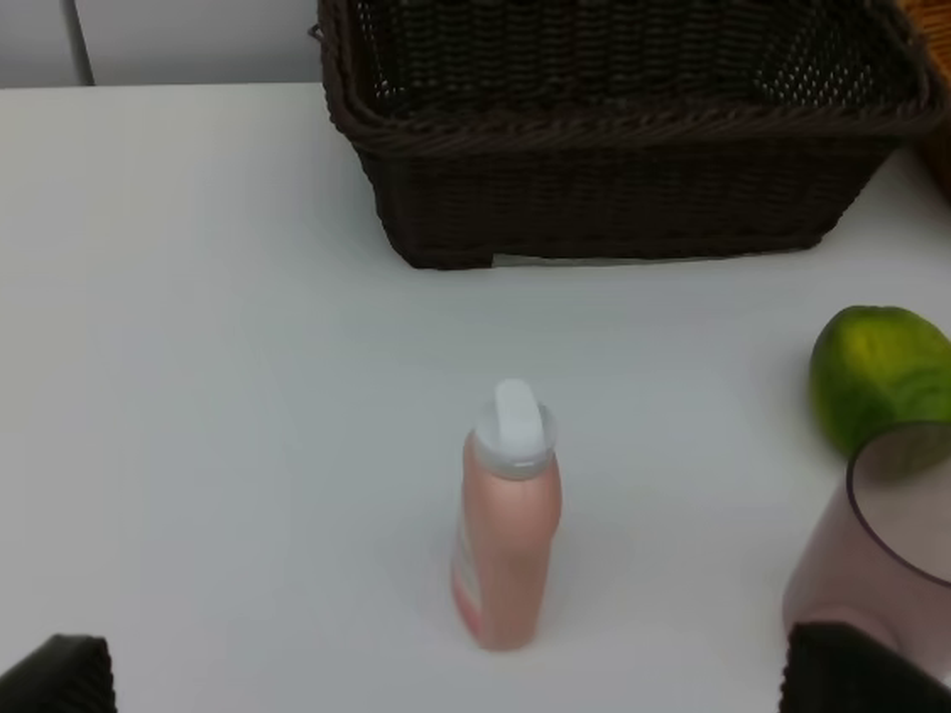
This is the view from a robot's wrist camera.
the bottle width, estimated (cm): 3.5
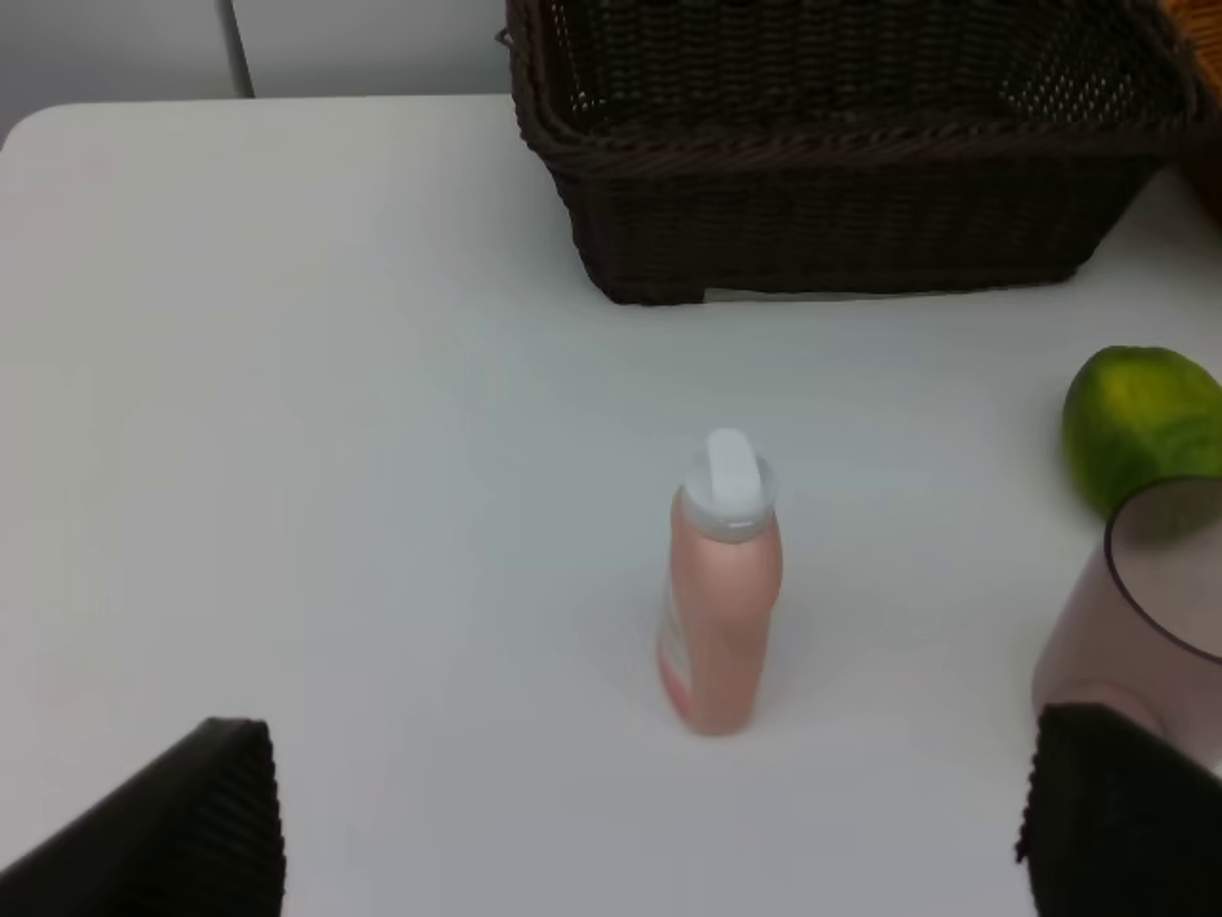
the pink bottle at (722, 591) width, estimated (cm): 3.4
